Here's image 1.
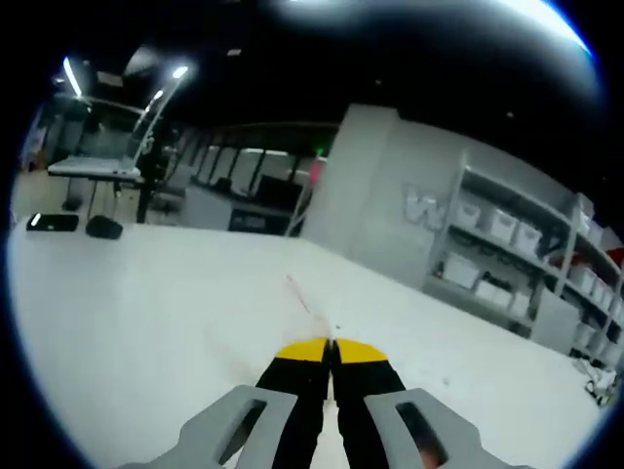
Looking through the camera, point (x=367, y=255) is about 2.63 meters away.
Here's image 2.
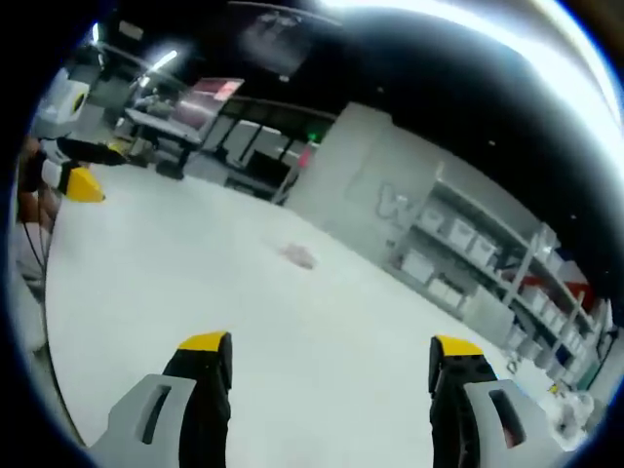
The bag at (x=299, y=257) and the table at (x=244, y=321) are 0.28 meters apart.
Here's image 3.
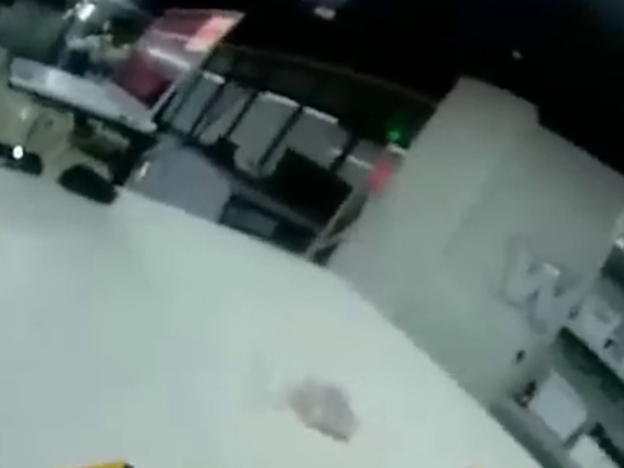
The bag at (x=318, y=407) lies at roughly 0.34 meters from the camera.
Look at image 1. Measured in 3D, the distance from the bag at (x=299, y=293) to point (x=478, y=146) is 3.12 meters.
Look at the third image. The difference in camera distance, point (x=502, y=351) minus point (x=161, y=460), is 2.21 meters.
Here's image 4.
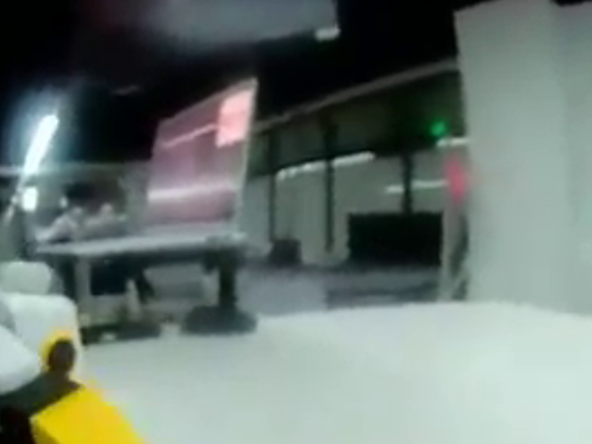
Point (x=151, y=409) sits 0.31 meters from the camera.
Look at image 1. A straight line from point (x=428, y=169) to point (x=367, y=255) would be 1.43 meters long.
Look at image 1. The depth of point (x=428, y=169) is 2.41 meters.
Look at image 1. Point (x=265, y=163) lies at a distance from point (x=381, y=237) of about 2.68 meters.
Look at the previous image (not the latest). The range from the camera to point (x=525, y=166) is 2.69 meters.
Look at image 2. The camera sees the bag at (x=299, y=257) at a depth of 0.46 meters.
